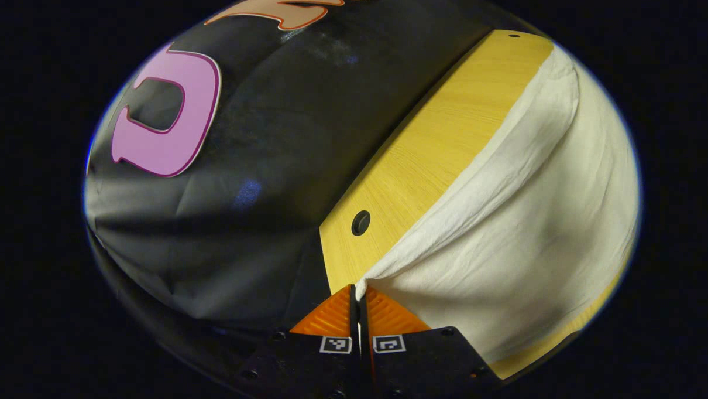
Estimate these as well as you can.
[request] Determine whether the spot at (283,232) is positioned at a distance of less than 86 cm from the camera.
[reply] yep
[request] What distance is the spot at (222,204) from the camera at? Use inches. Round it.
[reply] approximately 14 in
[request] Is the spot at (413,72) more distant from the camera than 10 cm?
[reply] yep
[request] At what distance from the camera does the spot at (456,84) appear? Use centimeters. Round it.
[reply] approximately 28 cm
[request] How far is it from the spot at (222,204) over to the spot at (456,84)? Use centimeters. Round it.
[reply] approximately 61 cm
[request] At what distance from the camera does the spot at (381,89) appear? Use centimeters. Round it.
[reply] approximately 34 cm
